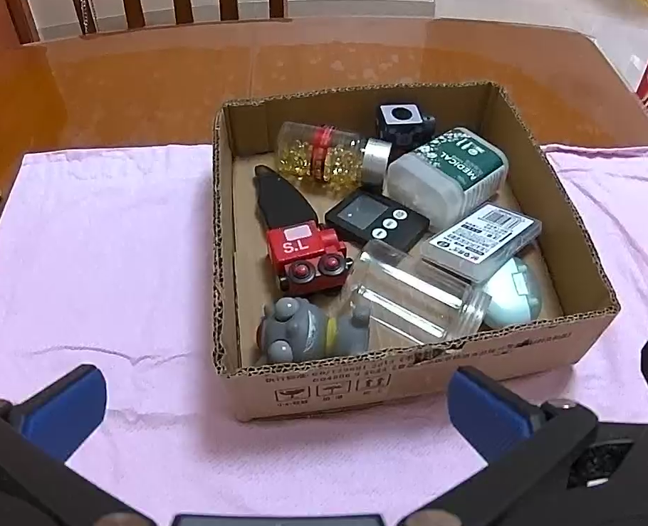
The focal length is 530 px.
As the crow flies, the desk at [142, 86] to the surface at [132, 211] is 19.6 centimeters.
As the crow flies, the surface at [171, 239] to the flat labelled case at [487, 239] is 24.8 centimeters.
As the crow flies, the capsule bottle at [330, 150] to the box at [416, 365] is 19.1 centimeters.
As the crow flies, the black timer at [377, 221] to the pink cloth at [99, 264] is 22.5 centimeters.
As the crow flies, the dark cube at [401, 120] to the red toy train at [305, 253] is 16.2 centimeters.
As the crow flies, the pale blue egg-shaped case at [515, 296] to the green-labelled tub at [448, 175] is 10.4 centimeters.
